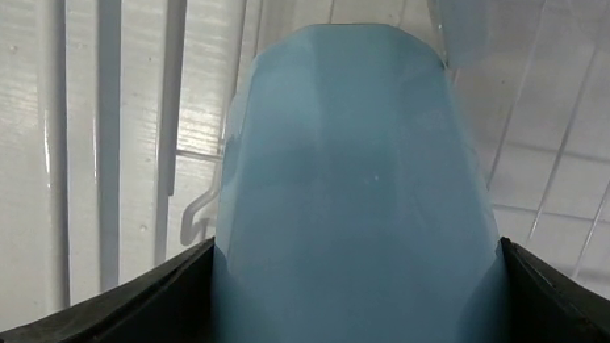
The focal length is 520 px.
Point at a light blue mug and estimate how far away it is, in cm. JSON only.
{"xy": [360, 283], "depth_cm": 10.4}
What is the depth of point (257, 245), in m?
0.11
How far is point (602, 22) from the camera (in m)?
0.24
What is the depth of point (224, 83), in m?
0.24
